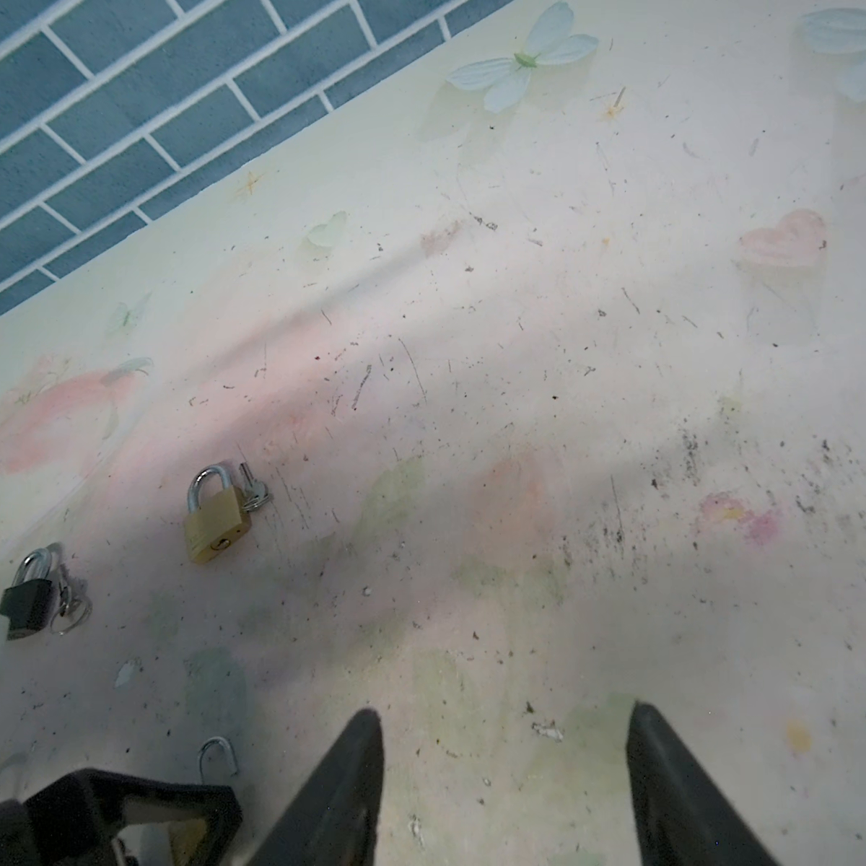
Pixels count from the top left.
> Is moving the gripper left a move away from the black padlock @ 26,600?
nope
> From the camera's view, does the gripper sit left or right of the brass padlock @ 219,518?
right
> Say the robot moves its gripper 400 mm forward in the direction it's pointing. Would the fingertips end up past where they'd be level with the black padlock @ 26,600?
yep
